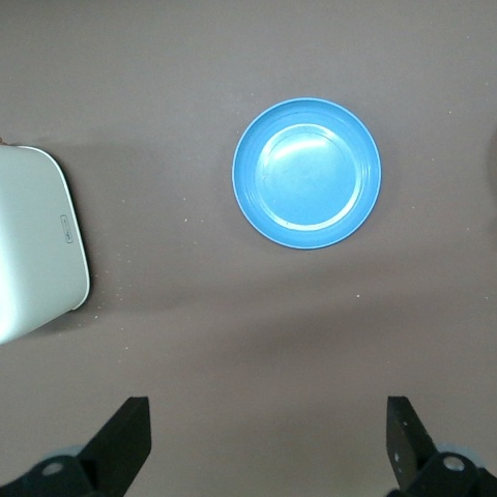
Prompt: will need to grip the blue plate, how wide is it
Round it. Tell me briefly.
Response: Maybe 20 cm.

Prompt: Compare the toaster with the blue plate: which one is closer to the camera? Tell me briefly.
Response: Closer: the toaster

